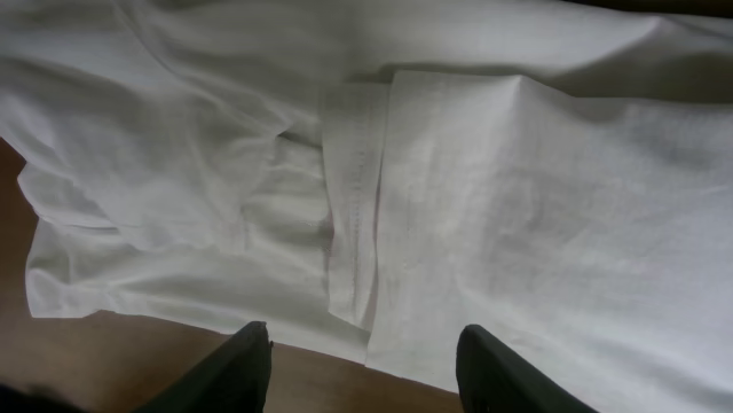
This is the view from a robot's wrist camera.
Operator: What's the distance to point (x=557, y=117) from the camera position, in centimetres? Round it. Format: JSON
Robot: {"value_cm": 15}
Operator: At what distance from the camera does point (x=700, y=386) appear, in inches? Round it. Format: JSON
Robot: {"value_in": 6}
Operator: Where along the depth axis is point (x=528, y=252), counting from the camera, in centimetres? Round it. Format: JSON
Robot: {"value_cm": 17}
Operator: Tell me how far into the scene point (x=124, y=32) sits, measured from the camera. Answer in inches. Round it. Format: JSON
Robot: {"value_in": 8}
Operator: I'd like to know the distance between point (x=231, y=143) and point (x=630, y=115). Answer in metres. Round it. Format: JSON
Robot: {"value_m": 0.19}
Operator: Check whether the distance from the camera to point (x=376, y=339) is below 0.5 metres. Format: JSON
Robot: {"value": true}
